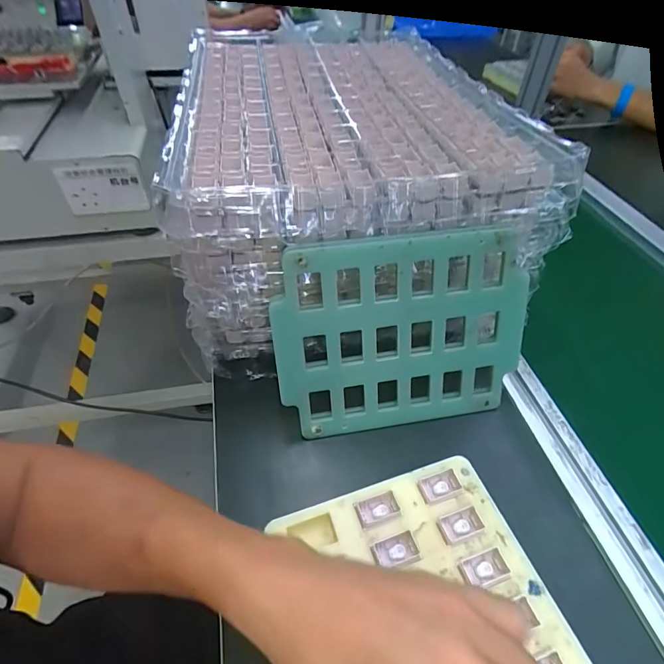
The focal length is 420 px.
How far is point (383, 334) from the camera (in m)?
0.367
